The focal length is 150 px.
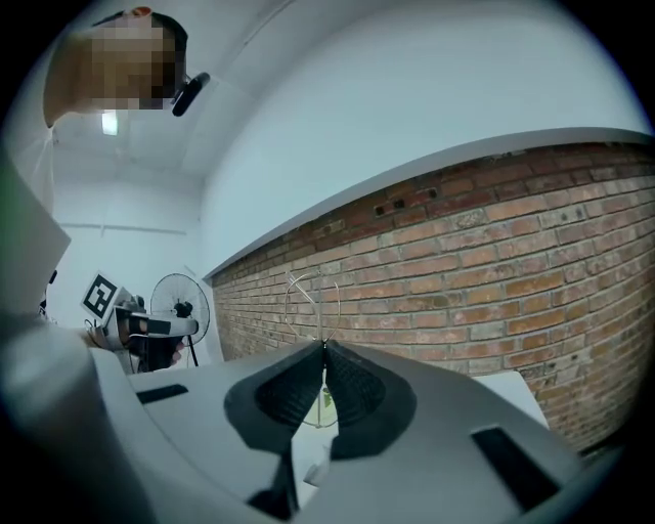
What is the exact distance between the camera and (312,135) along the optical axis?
0.561 metres

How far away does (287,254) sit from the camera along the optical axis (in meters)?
0.844

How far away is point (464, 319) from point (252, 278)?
48.04 inches

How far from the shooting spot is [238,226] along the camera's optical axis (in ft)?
3.097

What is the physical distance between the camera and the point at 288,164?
25.50 inches

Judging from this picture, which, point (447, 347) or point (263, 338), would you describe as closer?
point (447, 347)

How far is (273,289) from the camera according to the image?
91.9 centimetres

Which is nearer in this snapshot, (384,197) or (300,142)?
(384,197)

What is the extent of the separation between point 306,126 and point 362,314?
34.66 inches

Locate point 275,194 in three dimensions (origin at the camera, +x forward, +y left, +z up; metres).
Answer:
(0.692, 0.247, 0.336)

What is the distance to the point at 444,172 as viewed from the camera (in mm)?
397

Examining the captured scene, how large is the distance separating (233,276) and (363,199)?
1.313 metres

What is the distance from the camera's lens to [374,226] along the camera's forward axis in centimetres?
55.3

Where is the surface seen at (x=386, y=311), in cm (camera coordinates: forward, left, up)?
(51.9, -21.1, -16.8)

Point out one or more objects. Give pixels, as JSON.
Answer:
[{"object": "glasses", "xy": [313, 304]}]

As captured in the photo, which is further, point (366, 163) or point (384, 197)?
point (384, 197)

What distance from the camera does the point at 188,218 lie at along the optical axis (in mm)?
1770

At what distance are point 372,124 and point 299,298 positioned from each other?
804 millimetres
